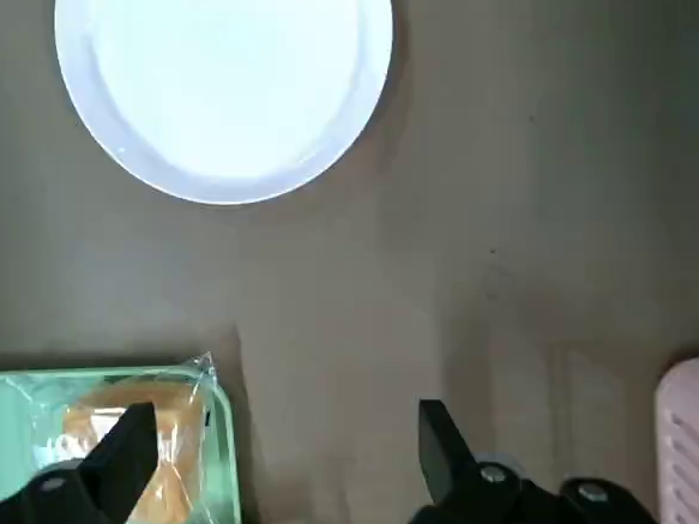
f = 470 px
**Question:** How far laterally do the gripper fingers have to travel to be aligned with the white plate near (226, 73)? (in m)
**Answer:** 0.045 m left, roughly.

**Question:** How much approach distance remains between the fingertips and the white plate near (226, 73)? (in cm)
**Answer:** Looks like 13.2 cm.

